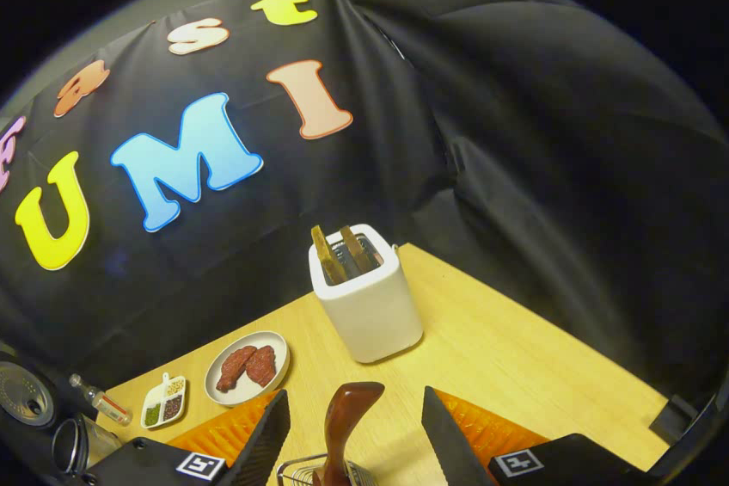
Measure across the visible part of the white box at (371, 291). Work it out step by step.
Real size ~ 11.2 cm
Edge pixels: (326, 312), (405, 276)
Size in the image = sqrt((405 - 326)**2 + (312 - 276)**2) = 87 px
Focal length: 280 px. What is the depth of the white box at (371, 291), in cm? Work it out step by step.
Distance = focal length * real size / size in the image = 280 * 11.2 / 87 = 36.0 cm
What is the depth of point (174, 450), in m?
0.061
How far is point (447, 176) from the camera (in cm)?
83.0
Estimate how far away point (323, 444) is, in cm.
30.5
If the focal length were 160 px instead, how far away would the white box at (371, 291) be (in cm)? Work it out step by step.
Distance = focal length * real size / size in the image = 160 * 11.2 / 87 = 20.6 cm
